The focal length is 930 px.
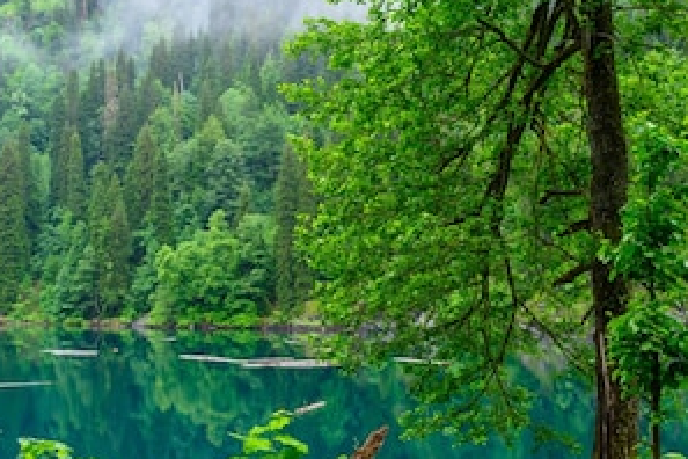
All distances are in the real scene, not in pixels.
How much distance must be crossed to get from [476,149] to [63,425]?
93.1 ft

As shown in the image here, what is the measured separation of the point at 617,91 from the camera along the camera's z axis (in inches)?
370

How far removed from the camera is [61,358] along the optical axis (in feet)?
205

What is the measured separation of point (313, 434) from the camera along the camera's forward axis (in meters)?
32.1

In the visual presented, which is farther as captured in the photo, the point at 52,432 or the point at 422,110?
the point at 52,432

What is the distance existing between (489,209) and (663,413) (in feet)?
11.7

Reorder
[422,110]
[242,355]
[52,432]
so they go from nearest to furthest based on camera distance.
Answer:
[422,110] < [52,432] < [242,355]

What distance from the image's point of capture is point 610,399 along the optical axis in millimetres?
8640

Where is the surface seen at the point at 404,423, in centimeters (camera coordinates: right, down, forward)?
(72, 230, 1095)

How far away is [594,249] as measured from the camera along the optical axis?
9210mm

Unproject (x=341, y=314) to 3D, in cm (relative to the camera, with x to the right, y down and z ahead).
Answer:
(-3, 96, 1044)

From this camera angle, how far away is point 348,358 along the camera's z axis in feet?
35.3

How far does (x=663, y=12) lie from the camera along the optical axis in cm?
959

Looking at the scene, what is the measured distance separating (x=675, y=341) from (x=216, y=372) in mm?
46641

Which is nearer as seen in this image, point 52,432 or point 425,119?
point 425,119

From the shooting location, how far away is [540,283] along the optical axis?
35.2 feet

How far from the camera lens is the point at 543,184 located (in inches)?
417

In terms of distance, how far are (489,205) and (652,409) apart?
3733mm

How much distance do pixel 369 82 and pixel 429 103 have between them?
68 cm

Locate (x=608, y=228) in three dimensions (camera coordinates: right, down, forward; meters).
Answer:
(2.58, -0.01, 9.13)

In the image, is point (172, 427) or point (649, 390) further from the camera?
point (172, 427)

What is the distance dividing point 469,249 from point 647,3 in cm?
309

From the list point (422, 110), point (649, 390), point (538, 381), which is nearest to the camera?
point (649, 390)
